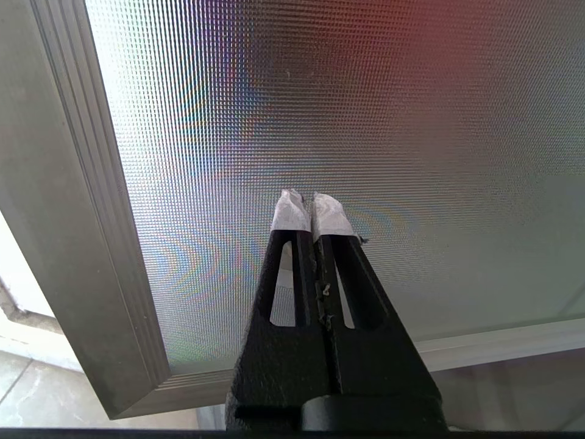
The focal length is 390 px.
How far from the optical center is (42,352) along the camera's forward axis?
1.100 metres

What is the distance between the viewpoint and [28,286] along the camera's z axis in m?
0.965

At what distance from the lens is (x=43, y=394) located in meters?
1.068

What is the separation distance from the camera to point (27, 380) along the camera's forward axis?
1090 millimetres

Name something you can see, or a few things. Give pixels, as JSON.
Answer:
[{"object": "door", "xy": [371, 121]}]

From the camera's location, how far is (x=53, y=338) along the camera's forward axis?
104.7 centimetres
